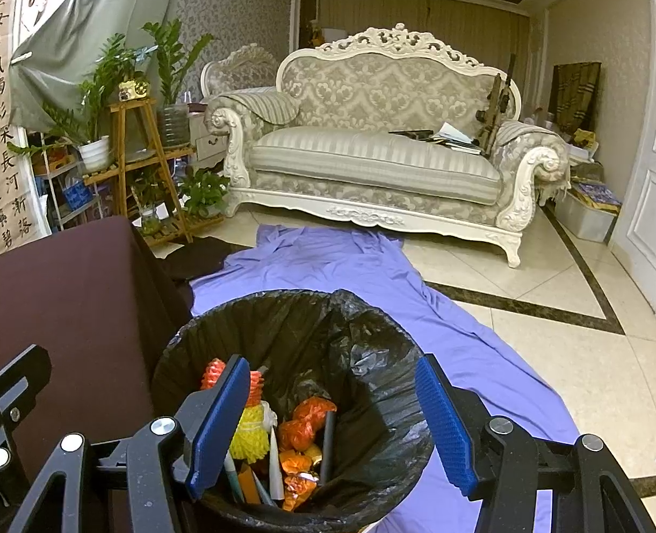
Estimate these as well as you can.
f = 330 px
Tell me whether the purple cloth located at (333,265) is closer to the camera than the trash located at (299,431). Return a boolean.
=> False
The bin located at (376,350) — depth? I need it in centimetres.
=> Approx. 35 centimetres.
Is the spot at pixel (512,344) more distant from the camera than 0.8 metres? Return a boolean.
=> True
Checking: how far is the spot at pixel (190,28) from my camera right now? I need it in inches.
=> Approx. 89 inches.
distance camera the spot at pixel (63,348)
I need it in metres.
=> Approx. 0.20 metres.
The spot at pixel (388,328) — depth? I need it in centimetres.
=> Approx. 35 centimetres.
